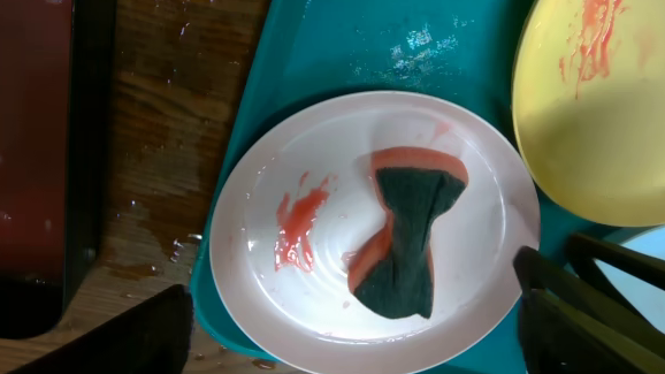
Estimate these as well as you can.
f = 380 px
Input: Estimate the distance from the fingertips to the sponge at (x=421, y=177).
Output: 10.0 cm.
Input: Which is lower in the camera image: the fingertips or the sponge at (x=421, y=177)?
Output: The fingertips.
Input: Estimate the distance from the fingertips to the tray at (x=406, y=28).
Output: 14.5 cm.
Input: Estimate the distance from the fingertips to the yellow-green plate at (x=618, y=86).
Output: 20.1 cm.
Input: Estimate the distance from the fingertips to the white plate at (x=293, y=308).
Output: 16.1 cm.
